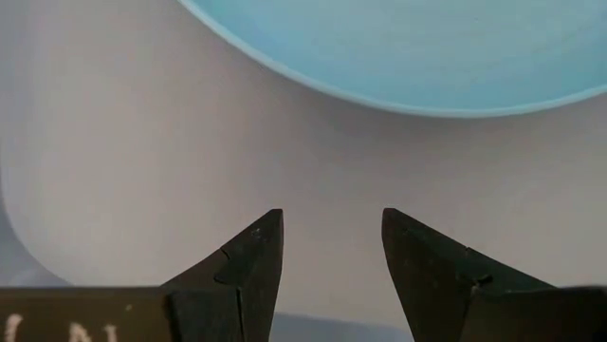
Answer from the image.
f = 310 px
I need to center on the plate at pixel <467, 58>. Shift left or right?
Right

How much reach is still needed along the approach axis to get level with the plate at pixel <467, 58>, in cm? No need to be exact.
About 4 cm

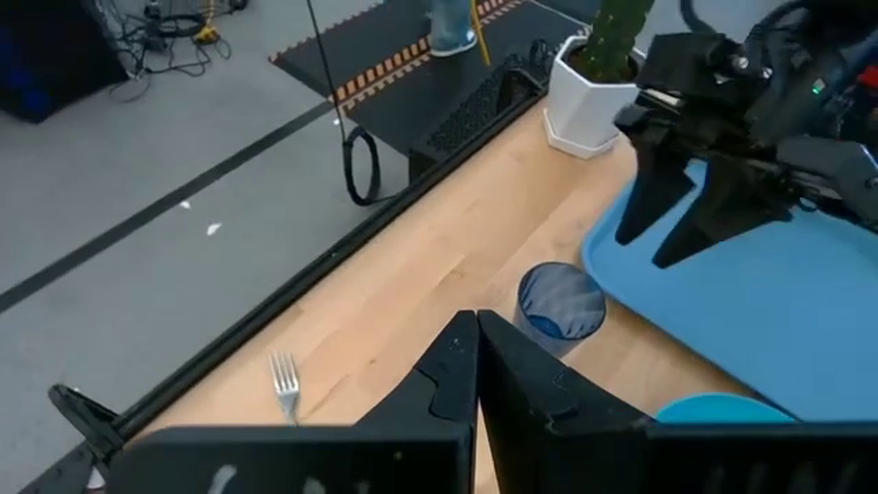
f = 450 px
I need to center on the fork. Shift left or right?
Left

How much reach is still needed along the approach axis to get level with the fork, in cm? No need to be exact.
About 32 cm

